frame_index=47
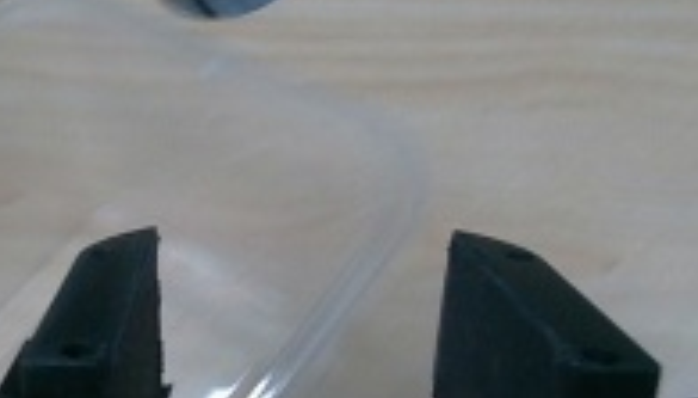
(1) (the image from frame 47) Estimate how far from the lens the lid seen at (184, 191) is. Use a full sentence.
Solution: Relative to the camera, the lid seen at (184, 191) sits at a depth of 21.9 centimeters.
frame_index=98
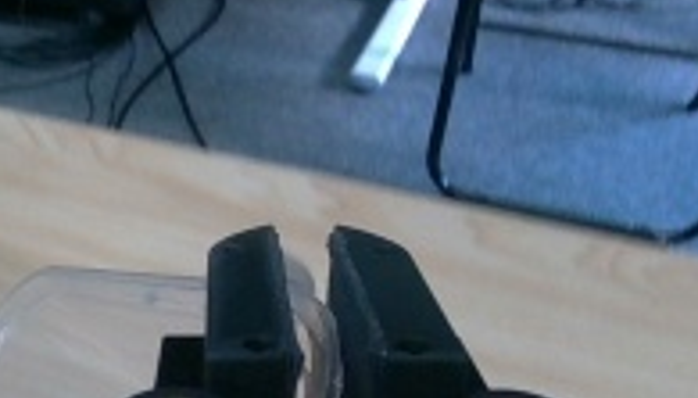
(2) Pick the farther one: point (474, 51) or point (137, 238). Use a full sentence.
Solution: When point (474, 51) and point (137, 238) are compared by camera distance, the farther is point (474, 51).
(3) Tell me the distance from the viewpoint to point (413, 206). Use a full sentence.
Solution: Relative to the camera, point (413, 206) sits at a depth of 40.1 centimeters.
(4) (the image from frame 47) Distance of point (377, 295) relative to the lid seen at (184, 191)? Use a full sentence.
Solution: The lid seen at (184, 191) and point (377, 295) sit about 6.4 centimeters from each other.
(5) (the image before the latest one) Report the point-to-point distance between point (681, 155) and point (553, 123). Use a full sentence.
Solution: The distance of point (681, 155) from point (553, 123) is about 3.3 centimeters.
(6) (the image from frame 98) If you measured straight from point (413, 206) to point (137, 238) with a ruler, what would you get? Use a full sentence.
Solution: The vector from point (413, 206) to point (137, 238) has a length of 13.8 centimeters.
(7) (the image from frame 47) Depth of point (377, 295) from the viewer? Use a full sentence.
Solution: Point (377, 295) sits 19.6 centimeters from the camera.
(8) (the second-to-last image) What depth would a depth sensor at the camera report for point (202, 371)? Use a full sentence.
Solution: The distance between the lens and point (202, 371) is 18.5 centimeters.
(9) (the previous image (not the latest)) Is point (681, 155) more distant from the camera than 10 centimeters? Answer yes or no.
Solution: yes
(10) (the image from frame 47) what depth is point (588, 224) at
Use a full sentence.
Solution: Along the camera's viewing axis, point (588, 224) is 20.7 centimeters out.
